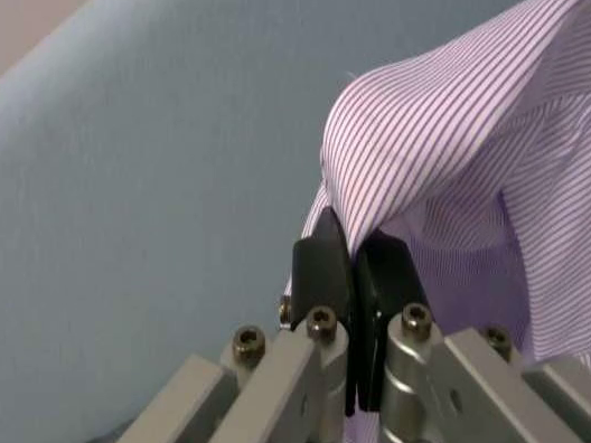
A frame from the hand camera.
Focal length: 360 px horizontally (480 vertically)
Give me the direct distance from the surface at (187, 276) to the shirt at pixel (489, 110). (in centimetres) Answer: 41.8
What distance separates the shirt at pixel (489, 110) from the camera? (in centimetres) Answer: 11.3
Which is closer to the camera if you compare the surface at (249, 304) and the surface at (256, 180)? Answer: surface at (256, 180)
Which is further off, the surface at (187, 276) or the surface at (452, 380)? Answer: surface at (187, 276)
